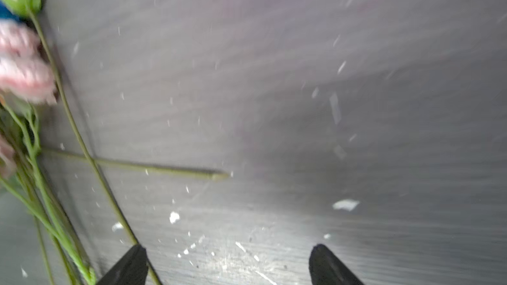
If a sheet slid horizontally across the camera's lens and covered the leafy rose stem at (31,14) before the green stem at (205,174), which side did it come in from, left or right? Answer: left
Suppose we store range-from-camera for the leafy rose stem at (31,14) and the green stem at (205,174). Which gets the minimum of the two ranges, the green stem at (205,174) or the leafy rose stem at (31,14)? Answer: the green stem
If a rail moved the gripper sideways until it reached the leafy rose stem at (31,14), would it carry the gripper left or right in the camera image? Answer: left
